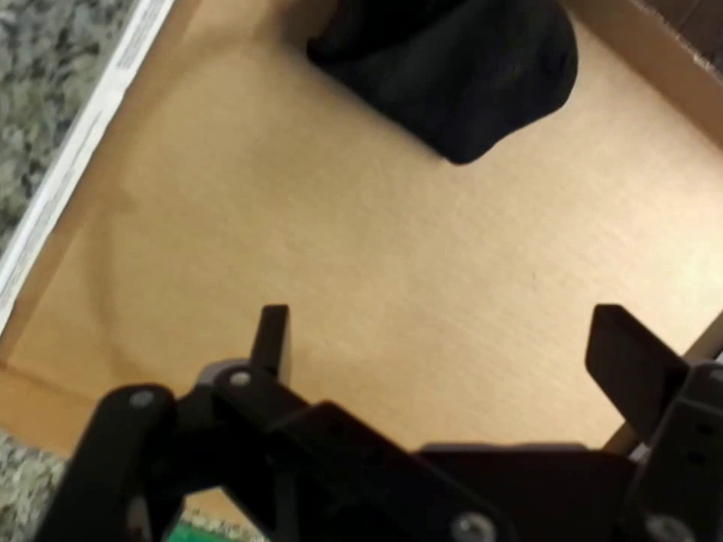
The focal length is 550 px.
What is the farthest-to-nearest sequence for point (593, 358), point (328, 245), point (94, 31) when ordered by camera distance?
point (328, 245)
point (94, 31)
point (593, 358)

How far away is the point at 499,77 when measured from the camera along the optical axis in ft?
0.87

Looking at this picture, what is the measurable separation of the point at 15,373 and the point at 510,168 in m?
0.29

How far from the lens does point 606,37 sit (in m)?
0.28

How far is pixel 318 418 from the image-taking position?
0.310 ft

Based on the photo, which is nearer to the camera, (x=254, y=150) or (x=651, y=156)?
(x=254, y=150)

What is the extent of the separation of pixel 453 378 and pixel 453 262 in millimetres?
79

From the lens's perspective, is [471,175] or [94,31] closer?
[94,31]

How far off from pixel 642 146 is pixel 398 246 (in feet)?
0.49

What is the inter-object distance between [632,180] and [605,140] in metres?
0.03

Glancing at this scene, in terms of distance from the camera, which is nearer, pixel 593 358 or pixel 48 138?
pixel 593 358

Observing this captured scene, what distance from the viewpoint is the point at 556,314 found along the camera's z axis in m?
0.35

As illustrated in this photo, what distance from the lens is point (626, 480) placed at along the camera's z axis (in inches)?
3.53

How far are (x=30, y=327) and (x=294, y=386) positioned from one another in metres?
0.15

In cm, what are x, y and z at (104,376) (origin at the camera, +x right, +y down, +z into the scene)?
(-14.4, 5.9, 30.3)

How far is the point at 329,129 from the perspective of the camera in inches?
11.08

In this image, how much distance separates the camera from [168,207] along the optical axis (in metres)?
0.28

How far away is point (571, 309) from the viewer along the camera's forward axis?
348 mm

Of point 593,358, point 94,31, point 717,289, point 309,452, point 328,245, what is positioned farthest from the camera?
point 717,289

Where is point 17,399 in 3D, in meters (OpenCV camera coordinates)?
(-0.178, 0.067, 0.279)

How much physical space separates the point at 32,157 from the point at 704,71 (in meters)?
0.33

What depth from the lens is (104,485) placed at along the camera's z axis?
8.4 cm

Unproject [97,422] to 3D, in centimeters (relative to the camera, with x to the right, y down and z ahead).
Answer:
(-4.8, 2.8, 9.8)
